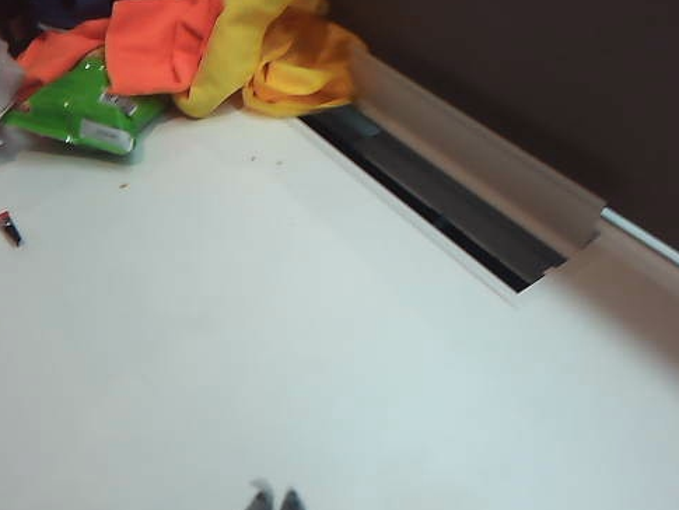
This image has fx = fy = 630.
<question>How far is the green packet at <81, 112> from where the picture was taken (inches)?</question>
<answer>26.6 in</answer>
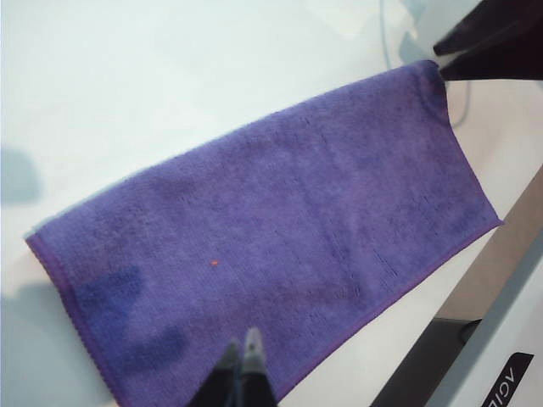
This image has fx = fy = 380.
<question>How far is the point at <400, 223> from where the picture was taken (inches)?</question>
<answer>11.4 in</answer>
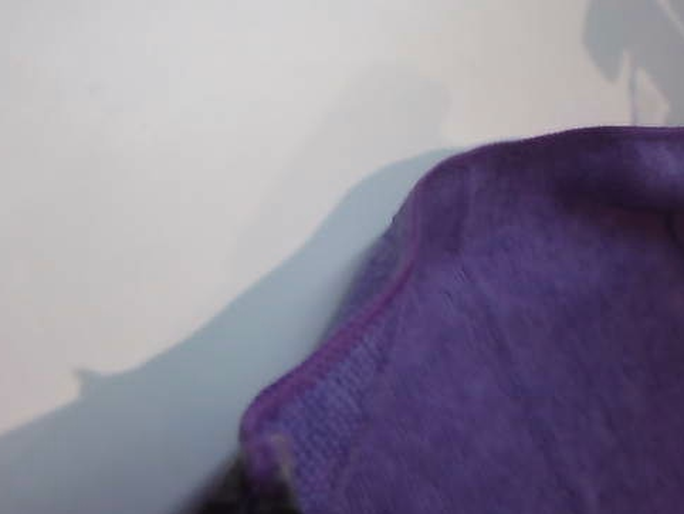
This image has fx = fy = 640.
<question>How far is the cloth at <547, 368> from where the picture was taken (inches)?</question>
<answer>8.8 in</answer>
